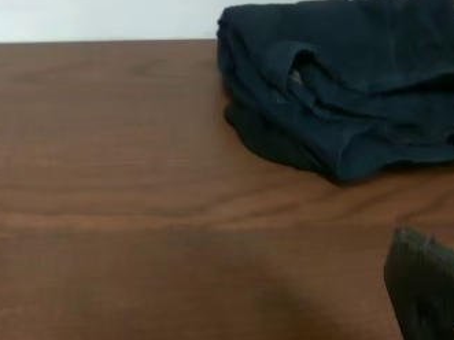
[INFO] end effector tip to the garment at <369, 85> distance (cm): 35
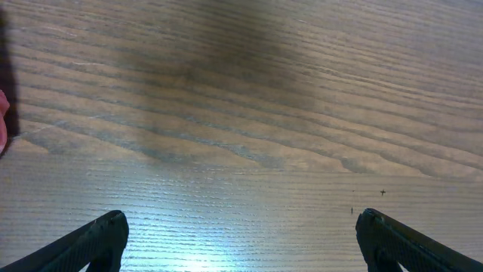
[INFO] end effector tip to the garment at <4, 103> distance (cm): 18
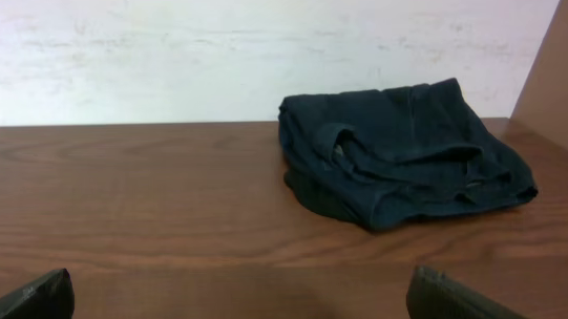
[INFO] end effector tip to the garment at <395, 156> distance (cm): 35
